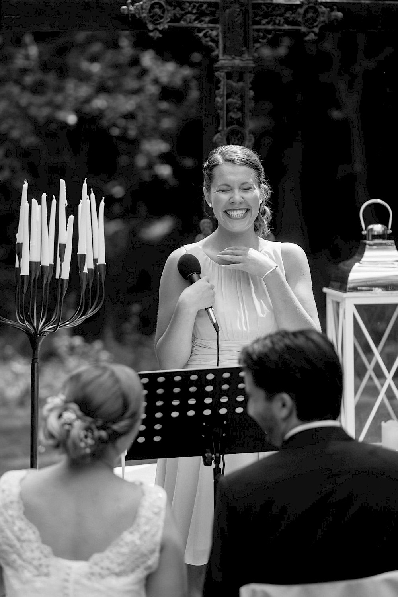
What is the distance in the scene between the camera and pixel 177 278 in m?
5.75

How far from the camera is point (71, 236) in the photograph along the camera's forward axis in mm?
5094

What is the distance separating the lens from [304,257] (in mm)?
5930

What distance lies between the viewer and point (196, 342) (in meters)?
5.68

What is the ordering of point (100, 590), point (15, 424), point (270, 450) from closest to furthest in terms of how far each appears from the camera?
point (100, 590) < point (270, 450) < point (15, 424)

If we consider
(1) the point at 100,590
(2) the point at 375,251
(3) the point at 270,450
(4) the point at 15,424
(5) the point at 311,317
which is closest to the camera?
(1) the point at 100,590

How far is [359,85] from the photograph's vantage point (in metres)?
8.49

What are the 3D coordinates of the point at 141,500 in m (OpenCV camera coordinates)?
(-0.13, 0.44, 3.19)

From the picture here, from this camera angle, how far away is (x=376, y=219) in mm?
8664

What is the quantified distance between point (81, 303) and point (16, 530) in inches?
92.3

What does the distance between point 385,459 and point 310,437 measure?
0.54 feet

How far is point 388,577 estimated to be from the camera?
2.82m

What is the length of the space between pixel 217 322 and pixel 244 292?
1.47 feet

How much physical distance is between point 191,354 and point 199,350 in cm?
6

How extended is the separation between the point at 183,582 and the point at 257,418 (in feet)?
1.34

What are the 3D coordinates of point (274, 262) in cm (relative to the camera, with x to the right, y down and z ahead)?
(29, -14, 562)

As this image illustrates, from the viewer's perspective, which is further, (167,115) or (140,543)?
(167,115)

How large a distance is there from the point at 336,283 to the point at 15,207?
1980 mm

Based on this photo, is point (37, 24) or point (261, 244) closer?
point (261, 244)

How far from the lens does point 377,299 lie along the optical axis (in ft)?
23.9

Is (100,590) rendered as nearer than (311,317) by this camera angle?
Yes

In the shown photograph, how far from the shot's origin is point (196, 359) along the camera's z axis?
18.5 feet

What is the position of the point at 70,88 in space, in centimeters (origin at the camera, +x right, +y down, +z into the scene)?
(-73, -120, 829)
